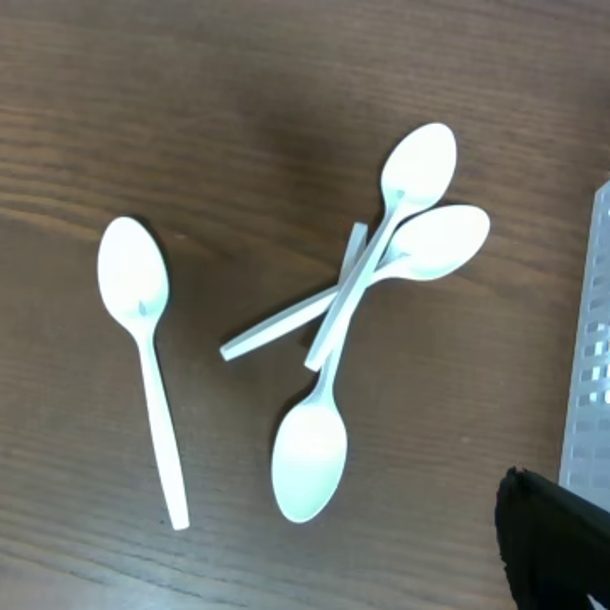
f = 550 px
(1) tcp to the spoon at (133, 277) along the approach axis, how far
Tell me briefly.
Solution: Roughly 208 millimetres.
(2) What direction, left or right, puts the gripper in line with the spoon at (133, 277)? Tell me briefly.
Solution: I'm going with left.
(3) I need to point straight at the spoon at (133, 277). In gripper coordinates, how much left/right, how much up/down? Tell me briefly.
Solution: The gripper should go 54 millimetres left and 47 millimetres down.
